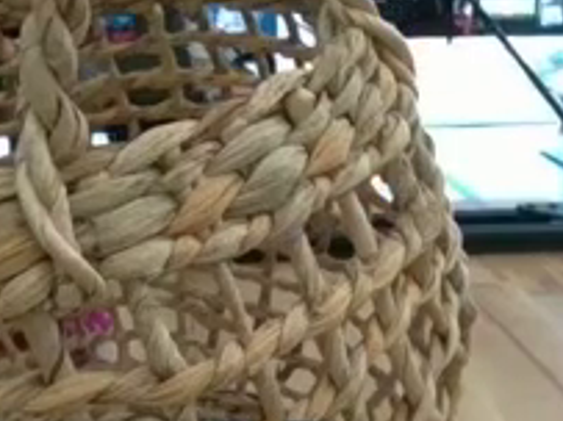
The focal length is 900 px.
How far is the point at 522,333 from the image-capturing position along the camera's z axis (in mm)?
598

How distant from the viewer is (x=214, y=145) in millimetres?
146

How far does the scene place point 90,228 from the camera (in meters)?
0.132

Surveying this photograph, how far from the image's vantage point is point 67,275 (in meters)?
0.127

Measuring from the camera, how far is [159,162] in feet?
0.457

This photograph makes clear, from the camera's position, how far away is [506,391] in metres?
0.510
